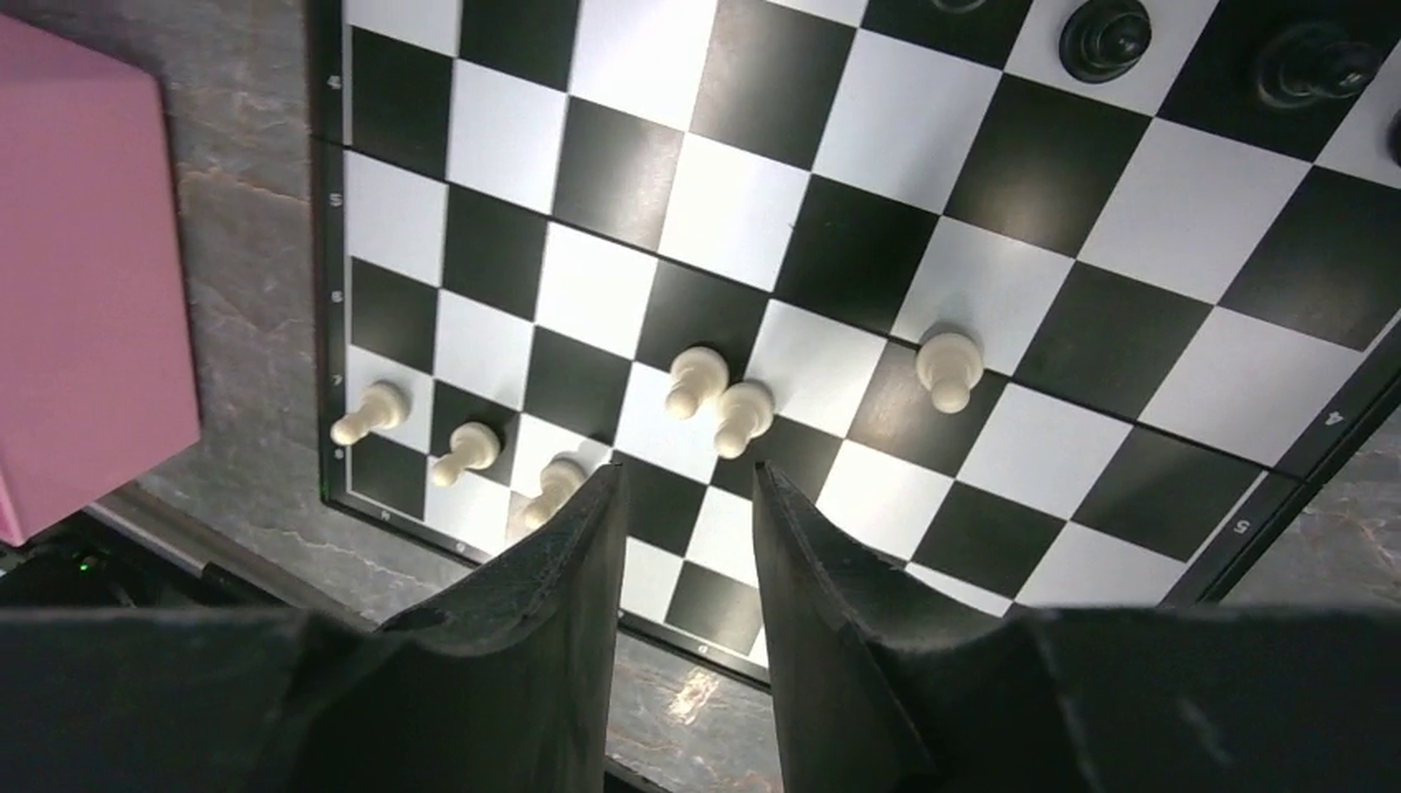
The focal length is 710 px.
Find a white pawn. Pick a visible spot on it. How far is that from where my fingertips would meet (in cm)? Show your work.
Where the fingertips would meet: pixel (687, 482), depth ≈ 14.9 cm
White pawn: pixel (382, 413), depth ≈ 23.1 cm
Ahead = object depth - fingertip depth = 23.1 - 14.9 = 8.2 cm
Right of the fingertips ≈ -10.0 cm
Down from the fingertips ≈ -1.2 cm
Distance = √(ahead² + right² + down²) = √(8.2² + (-10.0)² + (-1.2)²) = 13.0 cm
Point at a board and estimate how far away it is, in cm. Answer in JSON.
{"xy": [790, 182], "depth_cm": 16.9}
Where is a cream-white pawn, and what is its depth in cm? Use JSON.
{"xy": [950, 356], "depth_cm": 16.9}
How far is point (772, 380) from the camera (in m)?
0.194
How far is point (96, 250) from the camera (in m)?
0.223
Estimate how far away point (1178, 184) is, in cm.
14.8
